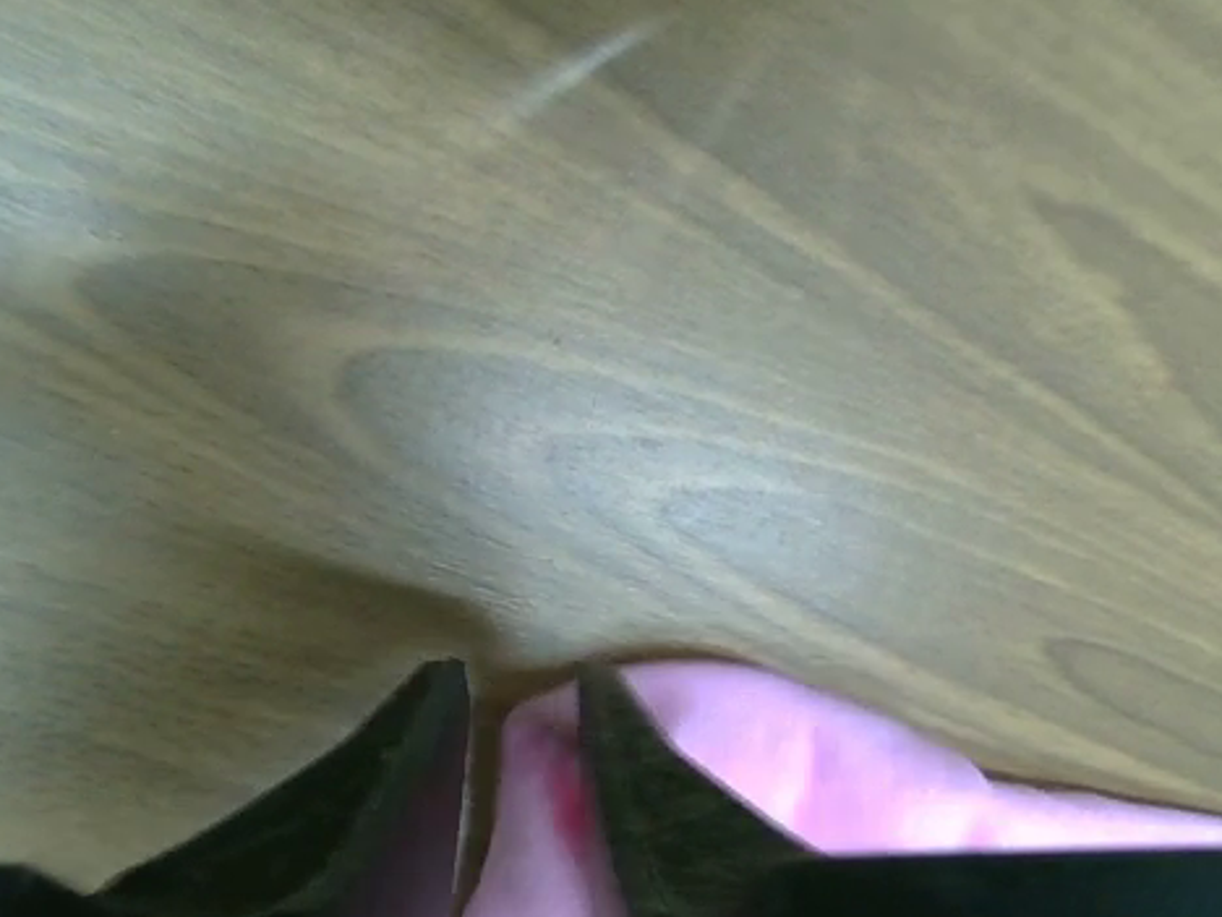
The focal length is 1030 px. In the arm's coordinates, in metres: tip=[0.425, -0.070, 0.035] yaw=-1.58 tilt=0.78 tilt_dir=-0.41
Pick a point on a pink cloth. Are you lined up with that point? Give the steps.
Pink cloth: pixel (847, 779)
Going straight down, the gripper lands at: (485, 656)
Offset right in the image ≈ 0.066 m
Offset up in the image ≈ -0.028 m
Image right, in the arm's axes = (cos(yaw), sin(yaw)) = (cos(-1.58), sin(-1.58)) = (-0.009, -1.000)
Image up, in the arm's axes = (-sin(yaw), cos(yaw)) = (1.000, -0.009)
Move = offset right · image right + offset up · image up = 0.066 · (-0.009, -1.000) + (-0.028) · (1.000, -0.009) = (-0.029, -0.066) m
New position = tip + move = (0.425, -0.070) + (-0.029, -0.066) = (0.396, -0.136) m
Length of the move = √((-0.029)² + (-0.066)²) = 0.072 m
Lined up (within 0.02 m)? 0.072 ≥ 0.02, so no
